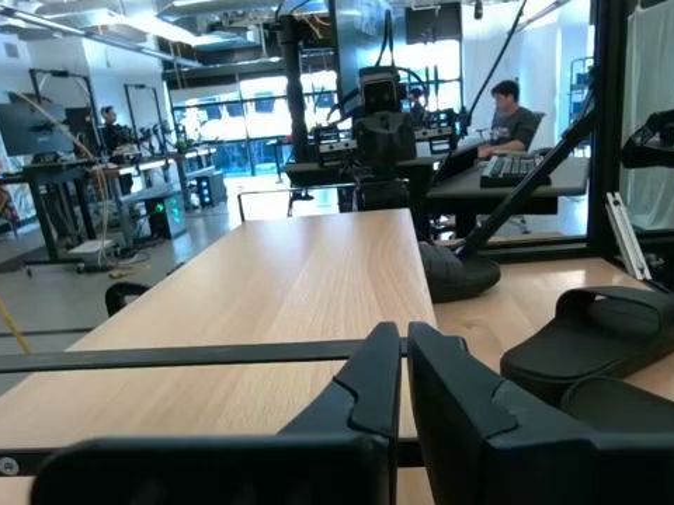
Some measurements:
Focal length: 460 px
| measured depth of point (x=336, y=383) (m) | 0.07 |
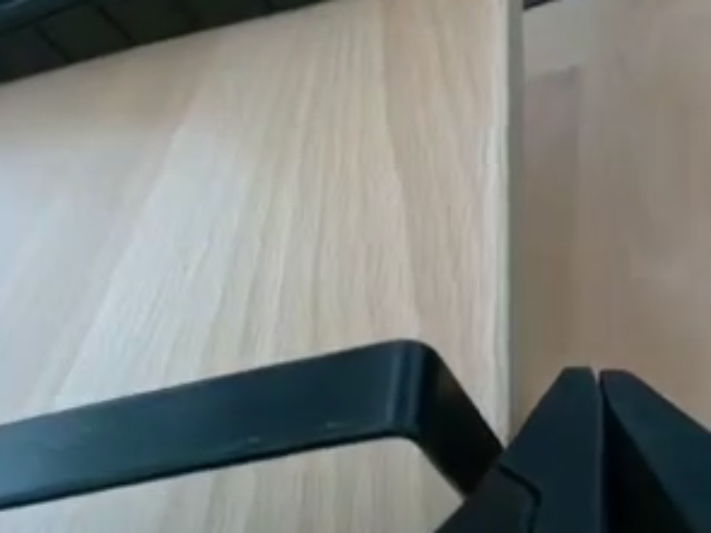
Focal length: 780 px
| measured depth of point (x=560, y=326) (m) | 0.30 |
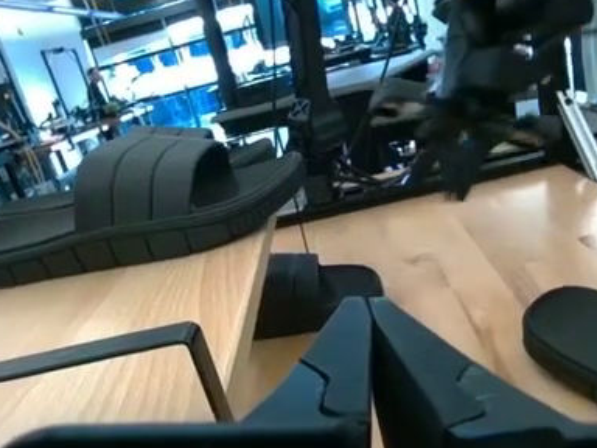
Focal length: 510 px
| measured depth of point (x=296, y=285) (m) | 0.47 |
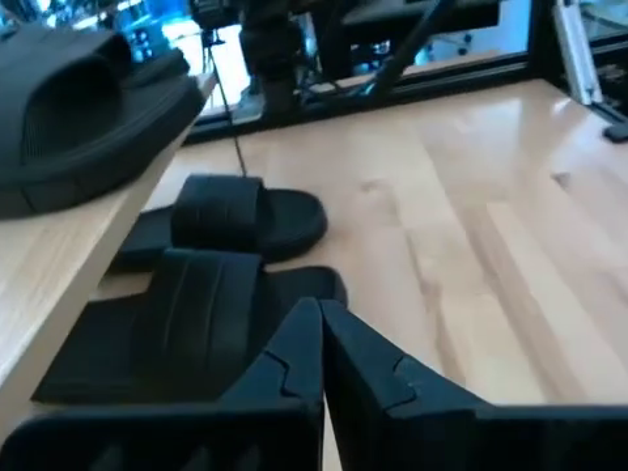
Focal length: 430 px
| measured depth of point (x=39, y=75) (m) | 0.20 |
